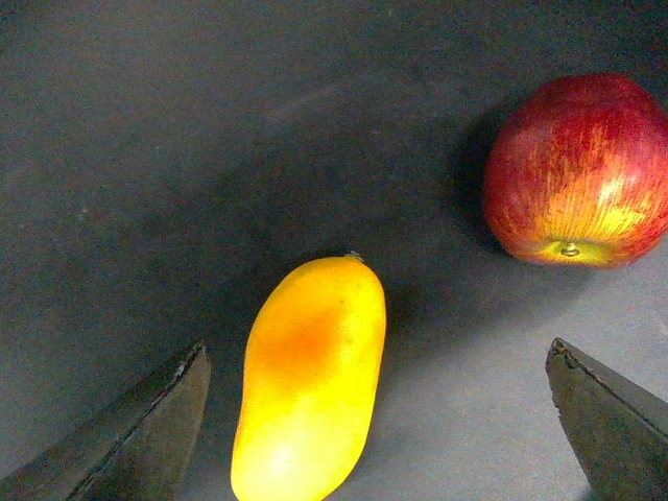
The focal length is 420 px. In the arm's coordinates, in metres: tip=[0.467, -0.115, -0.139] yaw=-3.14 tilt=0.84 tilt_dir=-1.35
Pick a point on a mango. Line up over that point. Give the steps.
Mango: at (316, 339)
Where the gripper would land: (403, 365)
Offset right in the image: about -0.031 m
Offset up in the image: about 0.008 m
Image right, in the arm's axes = (cos(yaw), sin(yaw)) = (cos(-3.14), sin(-3.14)) = (-1.000, -0.002)
Image up, in the arm's axes = (-sin(yaw), cos(yaw)) = (0.002, -1.000)
Move = offset right * image right + offset up * image up = -0.031 * (-1.000, -0.002) + 0.008 * (0.002, -1.000) = (0.031, -0.008) m
Target = tip + move = (0.467, -0.115) + (0.031, -0.008) = (0.498, -0.123) m
Distance to move = sqrt(0.031^2 + (-0.008)^2) = 0.032 m
Lined up before the move (within 0.02 m)? 0.032 >= 0.02, so no
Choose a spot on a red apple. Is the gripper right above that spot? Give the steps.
Red apple: at (576, 185)
Where the gripper would land: (403, 365)
Offset right in the image: about 0.069 m
Offset up in the image: about 0.062 m
Image right, in the arm's axes = (cos(yaw), sin(yaw)) = (cos(-3.14), sin(-3.14)) = (-1.000, -0.002)
Image up, in the arm's axes = (-sin(yaw), cos(yaw)) = (0.002, -1.000)
Move = offset right * image right + offset up * image up = 0.069 * (-1.000, -0.002) + 0.062 * (0.002, -1.000) = (-0.069, -0.062) m
Target = tip + move = (0.467, -0.115) + (-0.069, -0.062) = (0.398, -0.177) m
Distance to move = sqrt((-0.069)^2 + (-0.062)^2) = 0.093 m
Lined up (within 0.02 m)? 0.093 >= 0.02, so no
